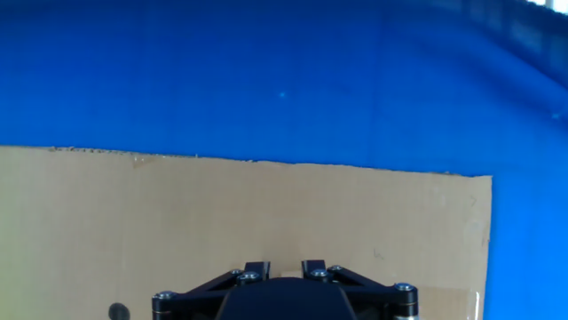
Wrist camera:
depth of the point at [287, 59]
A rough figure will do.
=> ~39 cm
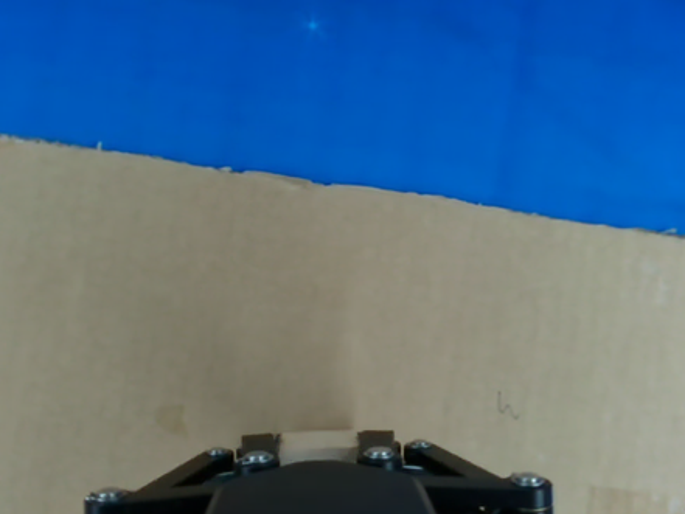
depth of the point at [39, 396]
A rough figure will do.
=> ~28 cm
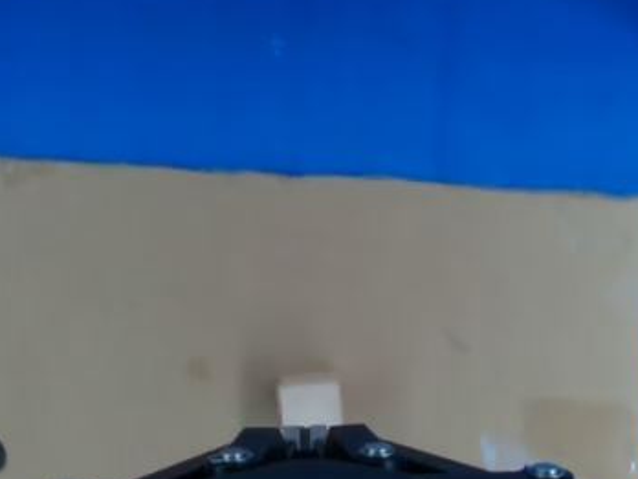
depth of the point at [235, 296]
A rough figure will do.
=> ~44 cm
